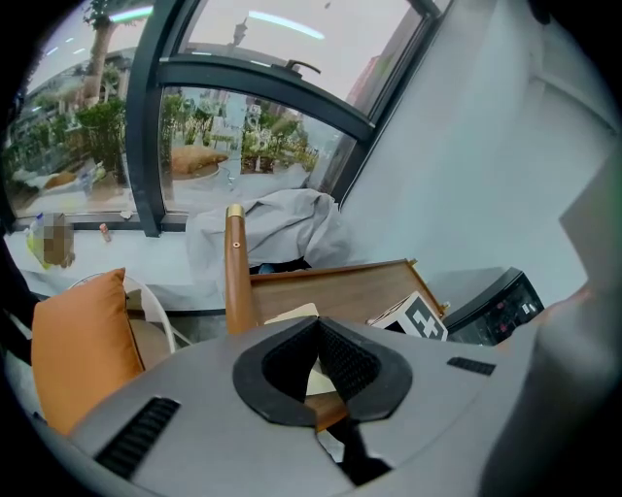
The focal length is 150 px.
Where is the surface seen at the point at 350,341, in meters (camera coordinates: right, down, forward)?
(0.020, 0.051, 0.070)

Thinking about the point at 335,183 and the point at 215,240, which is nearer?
the point at 215,240

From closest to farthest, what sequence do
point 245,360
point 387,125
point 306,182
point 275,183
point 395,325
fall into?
point 245,360 < point 395,325 < point 387,125 < point 275,183 < point 306,182

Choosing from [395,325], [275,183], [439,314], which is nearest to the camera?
[395,325]

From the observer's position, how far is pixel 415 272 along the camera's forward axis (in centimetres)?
54.6

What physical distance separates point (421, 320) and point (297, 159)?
2.951ft

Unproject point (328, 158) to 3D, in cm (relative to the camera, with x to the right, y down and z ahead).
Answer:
(9.0, -51.8, 79.2)

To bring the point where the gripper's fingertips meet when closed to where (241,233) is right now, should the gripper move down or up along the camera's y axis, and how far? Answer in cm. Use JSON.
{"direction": "up", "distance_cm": 7.0}

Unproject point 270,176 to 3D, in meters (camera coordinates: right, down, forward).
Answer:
(-0.246, -0.401, 0.777)

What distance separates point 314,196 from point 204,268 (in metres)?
0.522

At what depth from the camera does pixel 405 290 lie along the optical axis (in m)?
0.460

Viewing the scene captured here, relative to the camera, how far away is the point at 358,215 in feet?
2.235

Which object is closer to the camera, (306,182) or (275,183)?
(275,183)

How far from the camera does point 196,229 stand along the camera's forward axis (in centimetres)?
51.9

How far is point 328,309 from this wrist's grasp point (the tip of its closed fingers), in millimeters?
216

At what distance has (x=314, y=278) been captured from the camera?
1.133 ft

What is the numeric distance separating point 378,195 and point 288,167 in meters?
0.546

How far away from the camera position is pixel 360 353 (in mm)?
62

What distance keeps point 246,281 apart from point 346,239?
19.91 inches

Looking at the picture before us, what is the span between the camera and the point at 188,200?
621 millimetres

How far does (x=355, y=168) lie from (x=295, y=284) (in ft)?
2.056

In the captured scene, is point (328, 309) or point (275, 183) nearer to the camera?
point (328, 309)

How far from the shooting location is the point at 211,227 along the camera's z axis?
0.536 meters

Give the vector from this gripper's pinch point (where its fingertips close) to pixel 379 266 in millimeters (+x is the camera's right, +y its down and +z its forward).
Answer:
(222, 18, 375)

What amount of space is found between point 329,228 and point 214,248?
1.532ft

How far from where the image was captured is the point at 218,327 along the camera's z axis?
2.089 feet

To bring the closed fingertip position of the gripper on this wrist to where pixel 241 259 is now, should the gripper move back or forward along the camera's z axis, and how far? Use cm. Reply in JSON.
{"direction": "forward", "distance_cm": 4.3}
